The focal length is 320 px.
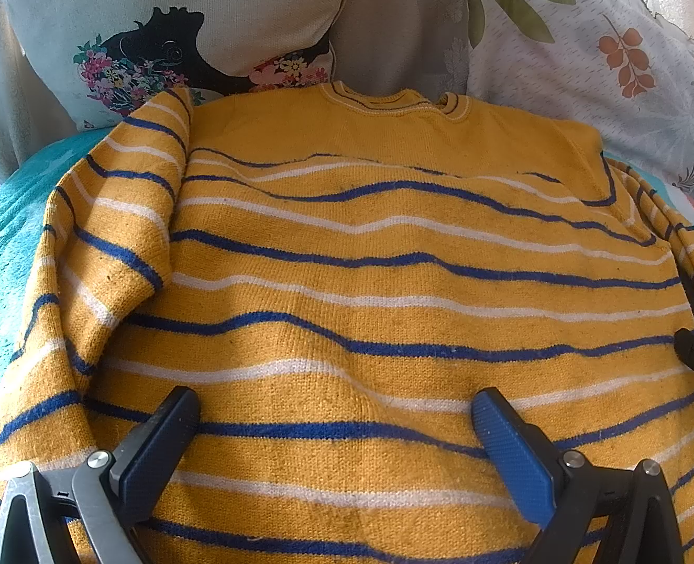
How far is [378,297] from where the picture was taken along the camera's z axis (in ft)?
0.419

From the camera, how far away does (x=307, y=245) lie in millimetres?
144

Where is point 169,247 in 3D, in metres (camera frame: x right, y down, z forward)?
(-0.079, -0.016, 0.129)

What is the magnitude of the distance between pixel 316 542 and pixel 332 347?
66 mm

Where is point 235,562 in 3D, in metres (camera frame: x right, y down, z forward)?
(-0.034, 0.088, 0.068)

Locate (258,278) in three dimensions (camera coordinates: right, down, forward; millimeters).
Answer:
(-37, -1, 130)

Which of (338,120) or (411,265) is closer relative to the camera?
(411,265)

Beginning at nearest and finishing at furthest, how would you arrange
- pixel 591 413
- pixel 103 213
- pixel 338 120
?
pixel 591 413 < pixel 103 213 < pixel 338 120

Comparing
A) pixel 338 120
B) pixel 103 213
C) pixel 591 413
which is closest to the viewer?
pixel 591 413

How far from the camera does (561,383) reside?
108 millimetres

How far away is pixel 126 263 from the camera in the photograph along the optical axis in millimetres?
103

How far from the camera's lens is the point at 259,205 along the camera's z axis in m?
0.150

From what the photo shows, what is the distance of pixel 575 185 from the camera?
0.189 meters

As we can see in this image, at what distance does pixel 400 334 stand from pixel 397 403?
2.7cm

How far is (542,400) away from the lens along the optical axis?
104 millimetres

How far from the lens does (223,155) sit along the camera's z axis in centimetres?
18.7

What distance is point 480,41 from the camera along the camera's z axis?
22.2cm

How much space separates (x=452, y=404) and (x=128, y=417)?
120 millimetres

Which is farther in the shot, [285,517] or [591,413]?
[591,413]

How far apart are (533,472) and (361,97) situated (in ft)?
0.996

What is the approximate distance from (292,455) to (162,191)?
0.127 meters

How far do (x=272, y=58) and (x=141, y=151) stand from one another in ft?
0.524

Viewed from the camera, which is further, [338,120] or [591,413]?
[338,120]
